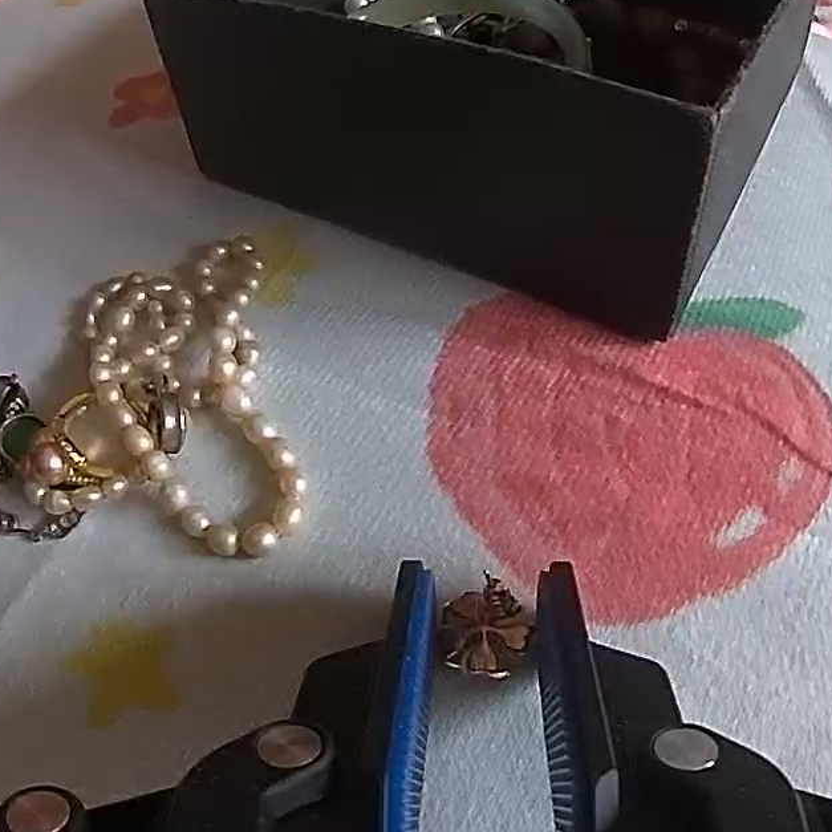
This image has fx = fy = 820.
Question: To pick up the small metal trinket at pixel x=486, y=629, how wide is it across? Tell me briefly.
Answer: The small metal trinket at pixel x=486, y=629 has a width of 1.5 cm.

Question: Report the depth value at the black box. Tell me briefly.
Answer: In this image, the depth of the black box is roughly 13.9 cm.

